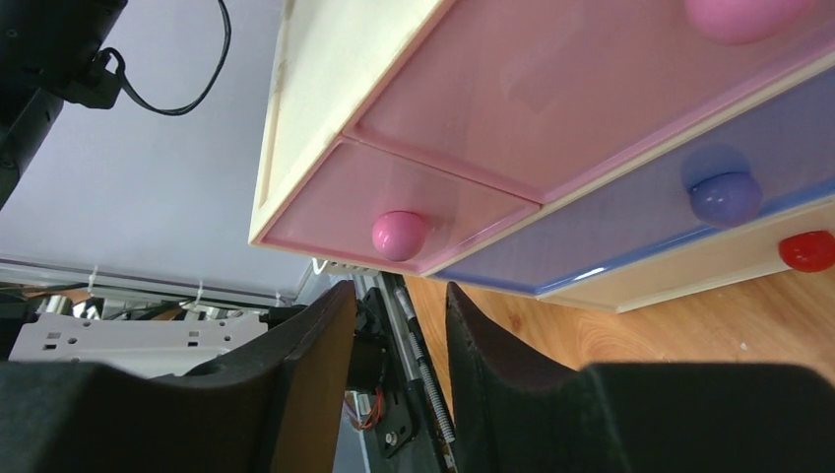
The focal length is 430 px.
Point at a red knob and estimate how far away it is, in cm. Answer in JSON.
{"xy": [808, 251], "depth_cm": 17.6}
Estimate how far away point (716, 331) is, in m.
0.23
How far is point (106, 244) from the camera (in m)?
0.66
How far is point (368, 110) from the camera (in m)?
0.10
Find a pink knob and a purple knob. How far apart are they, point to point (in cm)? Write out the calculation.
Pink knob: at (401, 236), depth ≈ 14.5 cm
Purple knob: at (724, 197), depth ≈ 13.5 cm
Gap in the image plane ≈ 10.5 cm
Depth gap = 14.5 - 13.5 = 1.0 cm
Total distance = sqrt(gap in the image plane^2 + depth gap^2) = sqrt(10.5^2 + 1.0^2) = 10.5 cm
